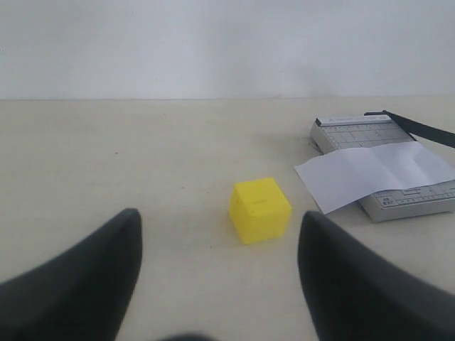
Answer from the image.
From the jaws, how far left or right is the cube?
Right 2.1 in

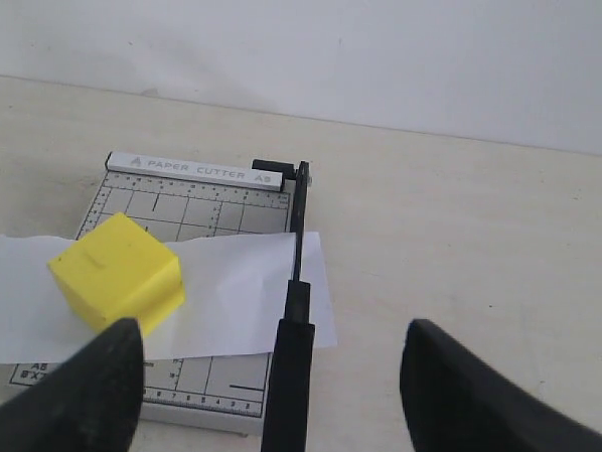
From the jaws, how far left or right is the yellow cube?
Left 4.0 in

